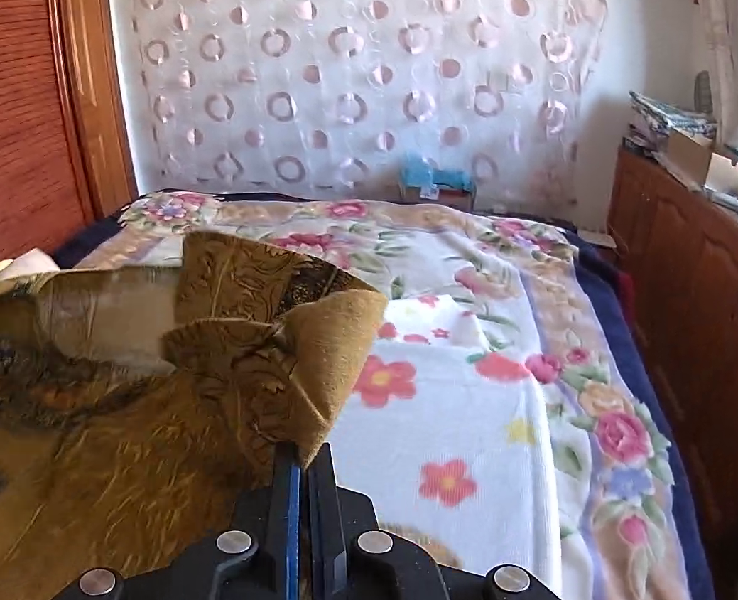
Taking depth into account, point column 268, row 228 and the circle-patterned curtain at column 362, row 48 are 0.99 meters apart.
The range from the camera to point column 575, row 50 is 1.43 meters.
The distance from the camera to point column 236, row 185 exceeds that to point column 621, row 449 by 1.44 meters.
